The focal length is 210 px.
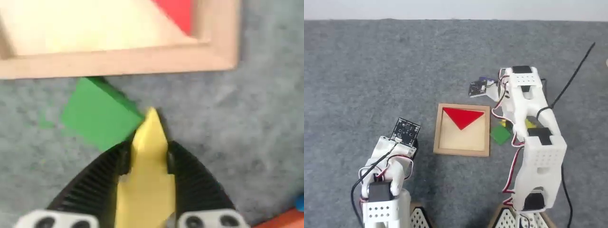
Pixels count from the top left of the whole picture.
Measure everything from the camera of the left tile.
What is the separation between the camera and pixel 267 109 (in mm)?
106

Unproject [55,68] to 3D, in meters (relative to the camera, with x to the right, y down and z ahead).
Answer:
(-0.050, -0.023, 0.107)

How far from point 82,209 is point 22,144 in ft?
0.32

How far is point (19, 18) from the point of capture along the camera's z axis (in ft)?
0.34

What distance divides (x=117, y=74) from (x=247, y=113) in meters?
0.07

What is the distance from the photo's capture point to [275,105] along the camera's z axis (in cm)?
10.5

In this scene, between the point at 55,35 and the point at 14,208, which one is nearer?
the point at 55,35

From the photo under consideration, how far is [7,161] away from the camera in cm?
16.2

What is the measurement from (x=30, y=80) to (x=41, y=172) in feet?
0.24

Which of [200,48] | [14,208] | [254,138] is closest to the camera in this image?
[200,48]

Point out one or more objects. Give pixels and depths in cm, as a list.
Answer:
- green square tile (97,119): 11.9 cm

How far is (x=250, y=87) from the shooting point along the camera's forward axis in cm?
10.3

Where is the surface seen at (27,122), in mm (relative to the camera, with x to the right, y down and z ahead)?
(-84, 6, 139)

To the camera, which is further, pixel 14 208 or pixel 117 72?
pixel 14 208

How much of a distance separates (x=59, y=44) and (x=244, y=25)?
8.7cm

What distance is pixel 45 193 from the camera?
17.2 cm

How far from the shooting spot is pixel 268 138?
4.48 inches

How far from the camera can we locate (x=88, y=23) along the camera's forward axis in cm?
10.0
